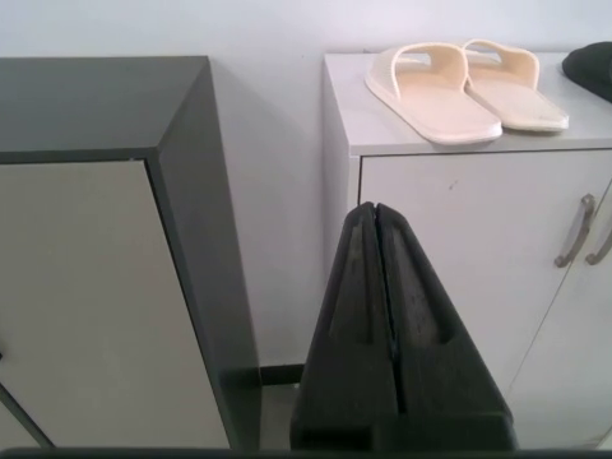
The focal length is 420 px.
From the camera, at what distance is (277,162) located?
65.9 centimetres

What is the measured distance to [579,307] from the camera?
1.646 ft

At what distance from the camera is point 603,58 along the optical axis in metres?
0.44

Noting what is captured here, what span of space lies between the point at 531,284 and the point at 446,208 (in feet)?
0.58

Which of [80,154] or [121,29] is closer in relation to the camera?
[80,154]

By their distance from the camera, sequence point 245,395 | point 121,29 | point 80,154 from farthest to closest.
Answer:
point 245,395 > point 121,29 > point 80,154

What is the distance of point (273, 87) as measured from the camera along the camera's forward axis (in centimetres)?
58.9

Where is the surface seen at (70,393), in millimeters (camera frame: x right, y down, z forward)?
(-298, 209, 548)

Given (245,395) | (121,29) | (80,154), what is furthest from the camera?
(245,395)

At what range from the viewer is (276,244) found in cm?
75.6

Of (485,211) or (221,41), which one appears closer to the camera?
(485,211)

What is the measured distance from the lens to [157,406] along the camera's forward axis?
0.57 meters

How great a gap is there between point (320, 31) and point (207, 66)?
15.5cm

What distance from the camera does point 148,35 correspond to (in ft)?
1.79

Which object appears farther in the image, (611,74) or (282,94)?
(282,94)

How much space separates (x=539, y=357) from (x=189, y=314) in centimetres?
48.8

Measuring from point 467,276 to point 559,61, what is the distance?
1.070 ft

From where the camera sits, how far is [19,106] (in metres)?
0.43

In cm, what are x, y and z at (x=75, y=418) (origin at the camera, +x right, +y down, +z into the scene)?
(-31.1, 25.8, 58.4)

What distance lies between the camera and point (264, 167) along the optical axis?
2.177ft

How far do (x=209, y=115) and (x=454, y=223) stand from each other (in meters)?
0.34

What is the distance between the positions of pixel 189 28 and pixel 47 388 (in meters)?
0.49

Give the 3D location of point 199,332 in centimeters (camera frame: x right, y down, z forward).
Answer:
(-12.2, 11.9, 49.2)
